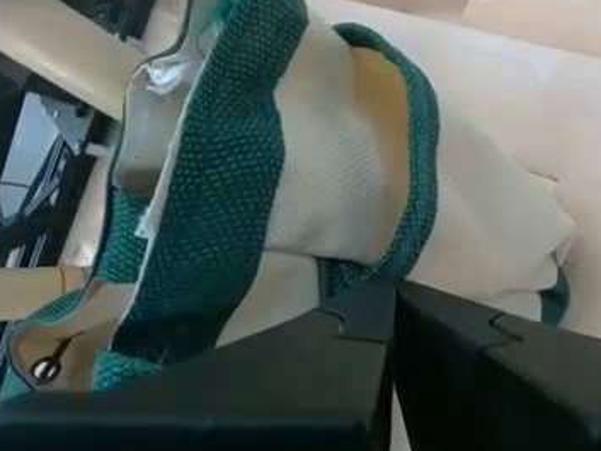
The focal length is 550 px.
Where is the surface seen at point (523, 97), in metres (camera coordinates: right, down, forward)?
(0.085, -0.048, 0.202)

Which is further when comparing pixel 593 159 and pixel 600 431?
pixel 593 159

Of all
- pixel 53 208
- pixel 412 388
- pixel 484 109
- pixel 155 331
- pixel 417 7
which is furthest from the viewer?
pixel 53 208

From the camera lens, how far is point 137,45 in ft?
1.746

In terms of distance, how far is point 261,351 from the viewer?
0.060 meters

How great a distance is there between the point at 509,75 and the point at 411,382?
162 mm

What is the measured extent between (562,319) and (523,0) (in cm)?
12.5

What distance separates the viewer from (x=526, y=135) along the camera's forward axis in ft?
0.651

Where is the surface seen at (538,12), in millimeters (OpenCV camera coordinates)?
(92, -82, 204)

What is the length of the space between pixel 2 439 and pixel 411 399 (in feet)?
0.206

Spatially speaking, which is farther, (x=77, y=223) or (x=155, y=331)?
(x=77, y=223)

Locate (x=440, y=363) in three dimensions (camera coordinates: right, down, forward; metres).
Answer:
(0.019, 0.018, 0.073)

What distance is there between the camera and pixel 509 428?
0.054m

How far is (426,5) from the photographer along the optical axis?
0.250 meters

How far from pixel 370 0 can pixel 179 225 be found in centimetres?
21.3

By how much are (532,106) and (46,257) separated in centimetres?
52.2

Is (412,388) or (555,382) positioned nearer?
(555,382)

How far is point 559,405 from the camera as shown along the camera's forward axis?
4.4 centimetres

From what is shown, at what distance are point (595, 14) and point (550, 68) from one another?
2.3 centimetres

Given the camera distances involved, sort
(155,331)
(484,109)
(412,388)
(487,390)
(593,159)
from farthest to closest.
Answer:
1. (484,109)
2. (593,159)
3. (155,331)
4. (412,388)
5. (487,390)

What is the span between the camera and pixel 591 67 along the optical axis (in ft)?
0.602

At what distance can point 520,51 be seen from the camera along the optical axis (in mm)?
207

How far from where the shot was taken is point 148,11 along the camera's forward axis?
0.531 m
